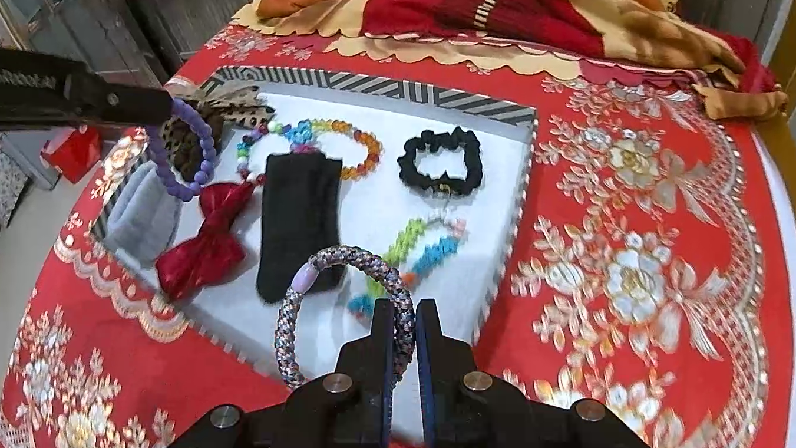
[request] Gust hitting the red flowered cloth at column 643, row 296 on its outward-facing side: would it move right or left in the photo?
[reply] left
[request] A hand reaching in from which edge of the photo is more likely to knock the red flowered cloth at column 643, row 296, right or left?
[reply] right
